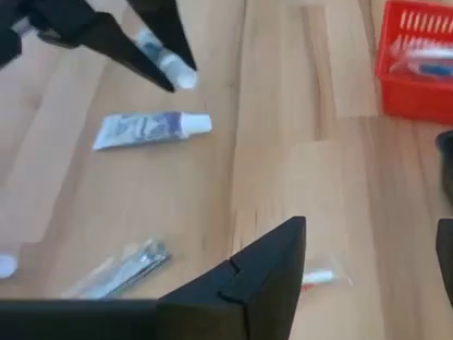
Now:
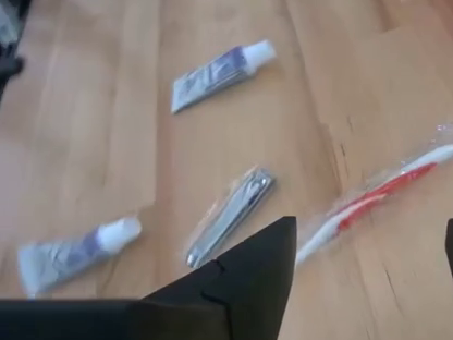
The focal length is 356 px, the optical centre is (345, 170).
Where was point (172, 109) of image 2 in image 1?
[95, 145]
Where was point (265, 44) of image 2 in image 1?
[205, 117]
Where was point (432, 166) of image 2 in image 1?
[310, 286]
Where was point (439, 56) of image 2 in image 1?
[350, 181]
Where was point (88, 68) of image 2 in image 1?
[18, 66]
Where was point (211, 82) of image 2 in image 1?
[142, 135]
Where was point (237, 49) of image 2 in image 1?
[178, 114]
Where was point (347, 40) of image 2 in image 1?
[280, 137]
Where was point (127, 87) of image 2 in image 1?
[55, 105]
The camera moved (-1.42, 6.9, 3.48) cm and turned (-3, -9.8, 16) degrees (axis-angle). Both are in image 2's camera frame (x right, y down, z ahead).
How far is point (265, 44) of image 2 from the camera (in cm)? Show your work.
Same point in image 1: (205, 117)
Lens distortion: small
Without the rotation = (205, 117) rotated by (3, 9.8, -16) degrees = (259, 132)
Parallax in y = 132 − 44 = 88 px
Pixels from centre = 132 − 170 = -38 px
Depth = (focal length × move down − pixels from centre × move ahead) / parallax = (356 × 6.9 − (-38) × 3.48) / 88 = (2456.4 − (-132.24)) / 88 = 2588.64 / 88 = 29.4 cm
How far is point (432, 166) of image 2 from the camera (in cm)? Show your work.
Same point in image 1: (310, 286)
Lens distortion: small
Without the rotation = (310, 286) rotated by (3, 9.8, -16) degrees = (401, 263)
Parallax in y = 263 − 166 = 97 px
Pixels from centre = 263 − 170 = 93 px
Depth = (focal length × move down − pixels from centre × move ahead) / parallax = (356 × 6.9 − 93 × 3.48) / 97 = (2456.4 − 323.64) / 97 = 2132.76 / 97 = 22.0 cm
